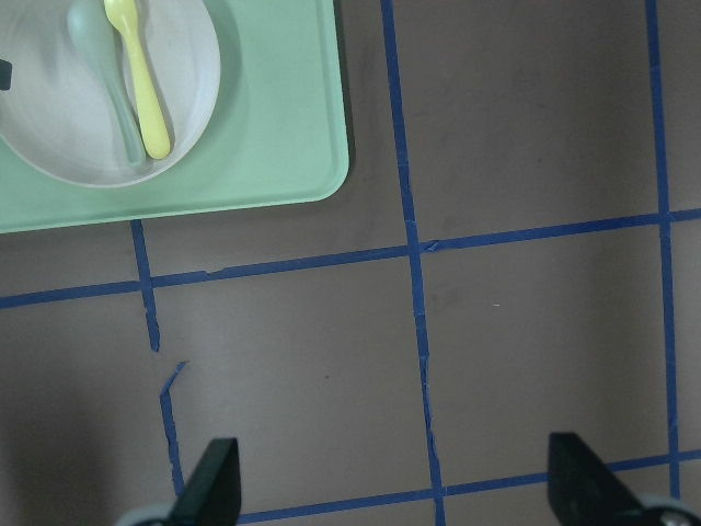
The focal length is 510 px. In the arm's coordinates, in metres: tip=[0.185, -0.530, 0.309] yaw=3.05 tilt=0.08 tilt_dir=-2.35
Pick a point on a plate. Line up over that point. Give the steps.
Plate: at (59, 125)
Going straight down, the gripper lands at: (352, 311)
Gap right in the picture ≈ -0.249 m
Gap up in the picture ≈ 0.172 m
Picture right, in the arm's axes = (cos(yaw), sin(yaw)) = (cos(3.05), sin(3.05)) = (-0.996, 0.091)
Picture up, in the arm's axes = (-sin(yaw), cos(yaw)) = (-0.091, -0.996)
Move = gap right × picture right + gap up × picture up = -0.249 × (-0.996, 0.091) + 0.172 × (-0.091, -0.996) = (0.232, -0.194) m
Goal = tip + move = (0.185, -0.530) + (0.232, -0.194) = (0.417, -0.724) m
Length of the move = √(0.232² + (-0.194)²) = 0.302 m
Already lined up (within 0.02 m)? 0.302 ≥ 0.02, so no
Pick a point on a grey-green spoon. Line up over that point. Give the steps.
Grey-green spoon: at (91, 32)
Going straight down, the gripper lands at: (352, 311)
Gap right in the picture ≈ -0.212 m
Gap up in the picture ≈ 0.245 m
Picture right, in the arm's axes = (cos(yaw), sin(yaw)) = (cos(3.05), sin(3.05)) = (-0.996, 0.091)
Picture up, in the arm's axes = (-sin(yaw), cos(yaw)) = (-0.091, -0.996)
Move = gap right × picture right + gap up × picture up = -0.212 × (-0.996, 0.091) + 0.245 × (-0.091, -0.996) = (0.189, -0.263) m
Goal = tip + move = (0.185, -0.530) + (0.189, -0.263) = (0.374, -0.793) m
Length of the move = √(0.189² + (-0.263)²) = 0.324 m
Already lined up (within 0.02 m)? 0.324 ≥ 0.02, so no
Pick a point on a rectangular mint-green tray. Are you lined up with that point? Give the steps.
Rectangular mint-green tray: at (271, 147)
Going straight down, the gripper lands at: (352, 311)
Gap right in the picture ≈ -0.069 m
Gap up in the picture ≈ 0.150 m
Picture right, in the arm's axes = (cos(yaw), sin(yaw)) = (cos(3.05), sin(3.05)) = (-0.996, 0.091)
Picture up, in the arm's axes = (-sin(yaw), cos(yaw)) = (-0.091, -0.996)
Move = gap right × picture right + gap up × picture up = -0.069 × (-0.996, 0.091) + 0.150 × (-0.091, -0.996) = (0.055, -0.156) m
Goal = tip + move = (0.185, -0.530) + (0.055, -0.156) = (0.240, -0.686) m
Length of the move = √(0.055² + (-0.156)²) = 0.165 m
Lined up (within 0.02 m)? 0.165 ≥ 0.02, so no
